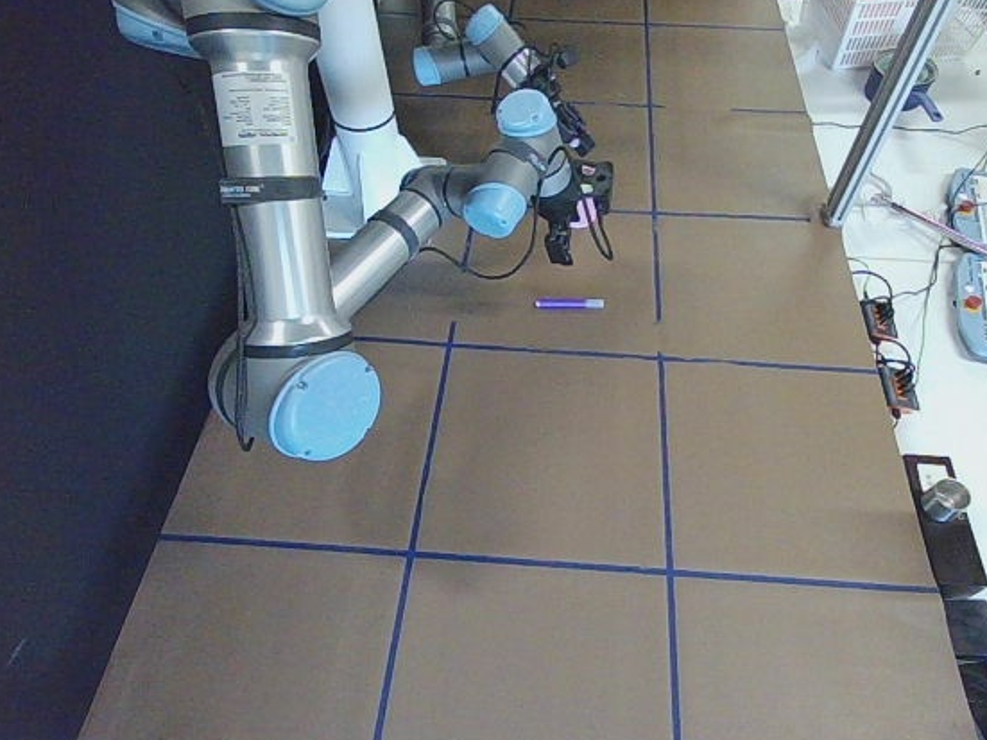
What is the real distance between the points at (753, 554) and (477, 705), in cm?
46.6
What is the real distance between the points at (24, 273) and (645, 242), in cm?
105.5
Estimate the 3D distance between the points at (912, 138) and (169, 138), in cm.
178.3
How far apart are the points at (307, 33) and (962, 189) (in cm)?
162.6
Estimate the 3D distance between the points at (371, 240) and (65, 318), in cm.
44.1
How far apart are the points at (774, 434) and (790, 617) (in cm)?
31.0
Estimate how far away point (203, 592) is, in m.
0.987
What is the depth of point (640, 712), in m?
0.897
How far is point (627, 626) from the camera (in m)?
0.960
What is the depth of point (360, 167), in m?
1.346
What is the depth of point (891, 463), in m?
1.111
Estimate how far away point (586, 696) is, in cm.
90.9
